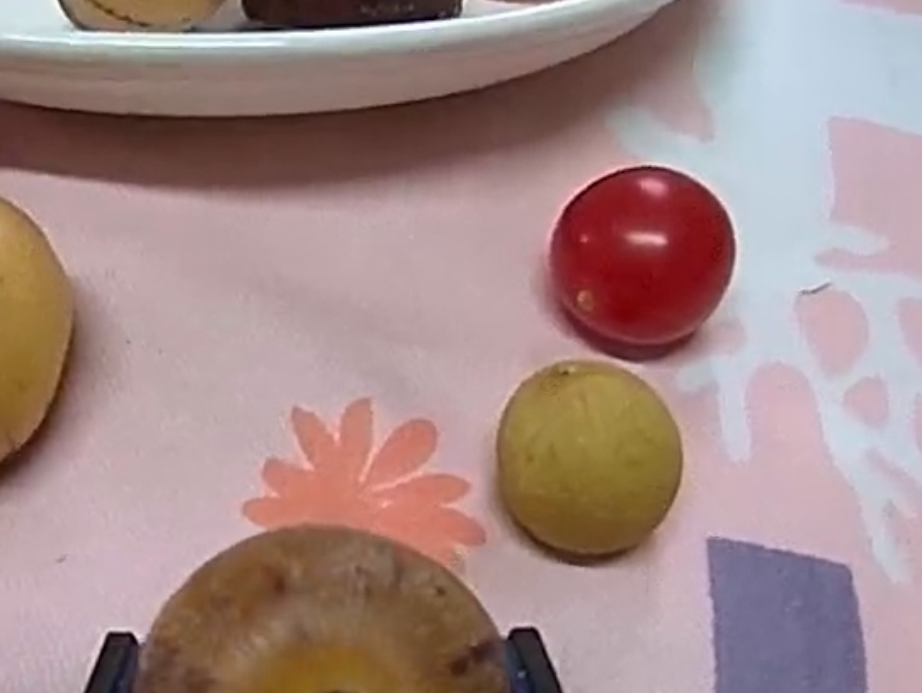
- After a horizontal flip of the picture, which one should I tell a viewer is the leftmost, the tan fruit seen at <592, 441> or the brown fruit seen at <318, 687>?
= the tan fruit
- Pushing the brown fruit seen at <318, 687> from its right side in the image, would it travel toward the edge or the middle of the photo?
= the edge
- A horizontal line sweeps up the photo from the bottom edge. Which of the tan fruit seen at <592, 441> or the brown fruit seen at <318, 687> does it touch first?
= the brown fruit
